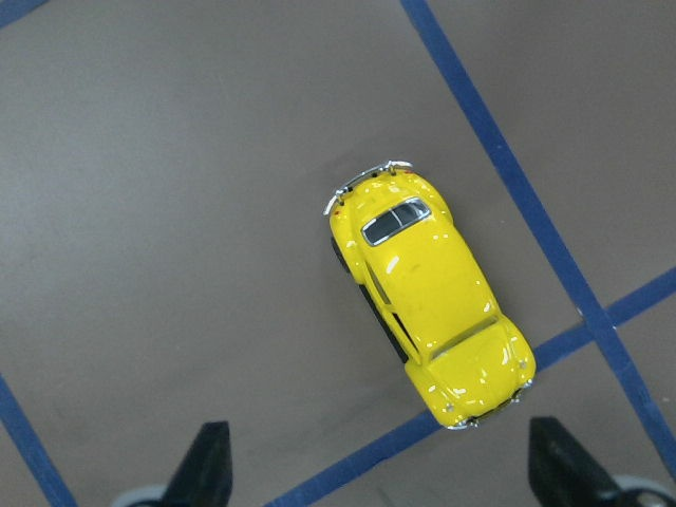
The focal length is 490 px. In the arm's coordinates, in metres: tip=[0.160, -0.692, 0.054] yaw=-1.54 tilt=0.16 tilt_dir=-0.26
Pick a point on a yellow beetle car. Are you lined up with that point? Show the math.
Yellow beetle car: pixel (468, 359)
Spot straight below the gripper: (363, 395)
Offset right in the picture ≈ 0.039 m
Offset up in the picture ≈ 0.019 m
Picture right, in the arm's axes = (cos(yaw), sin(yaw)) = (cos(-1.54), sin(-1.54)) = (0.031, -1.000)
Picture up, in the arm's axes = (-sin(yaw), cos(yaw)) = (1.000, 0.031)
Move = offset right · picture right + offset up · picture up = 0.039 · (0.031, -1.000) + 0.019 · (1.000, 0.031) = (0.020, -0.038) m
New position = tip + move = (0.160, -0.692) + (0.020, -0.038) = (0.180, -0.730) m
Distance to move = √(0.020² + (-0.038)²) = 0.043 m
Lined up (within 0.02 m)? 0.043 ≥ 0.02, so no
